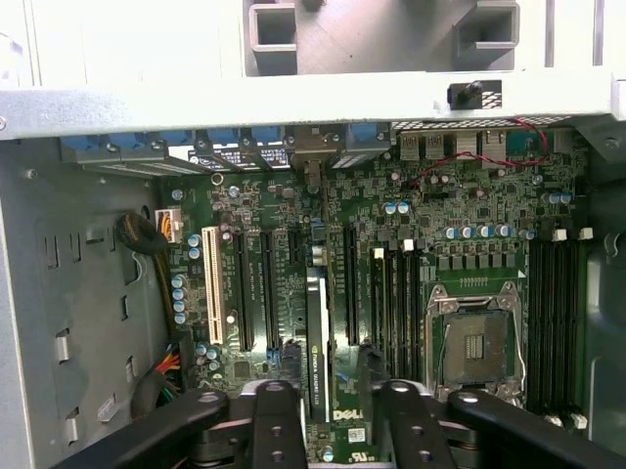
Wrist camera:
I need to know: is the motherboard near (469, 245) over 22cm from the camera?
Yep.
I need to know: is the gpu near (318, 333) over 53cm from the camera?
Nope.
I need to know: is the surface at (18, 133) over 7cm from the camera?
Yep.
